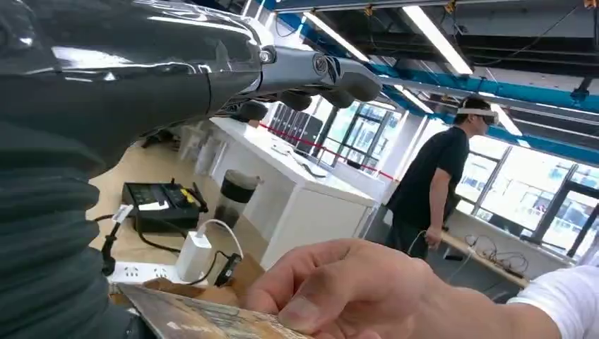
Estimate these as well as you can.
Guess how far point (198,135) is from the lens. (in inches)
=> Roughly 43.8 in.
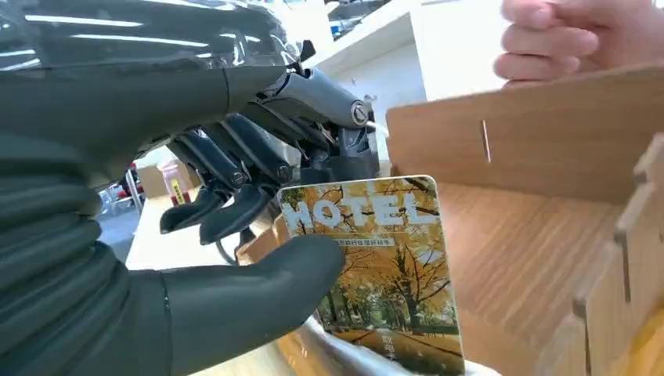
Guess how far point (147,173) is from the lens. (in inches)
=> Roughly 50.1 in.
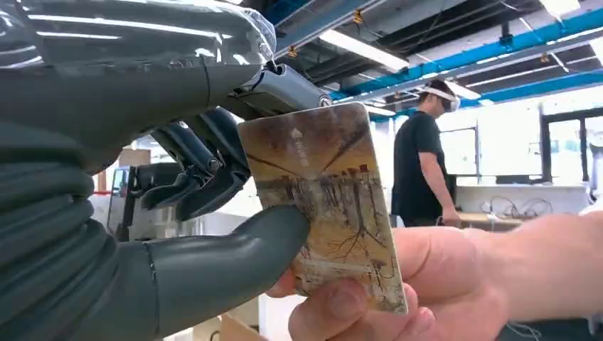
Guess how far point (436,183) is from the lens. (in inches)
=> Roughly 56.0 in.
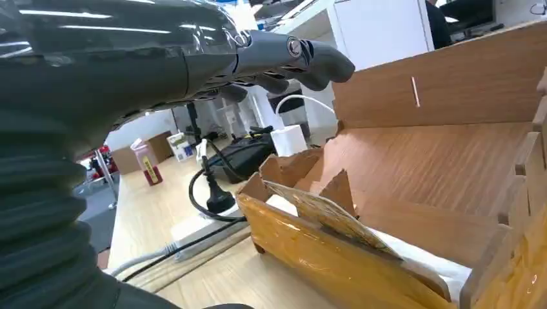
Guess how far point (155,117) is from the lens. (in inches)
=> Roughly 53.6 in.
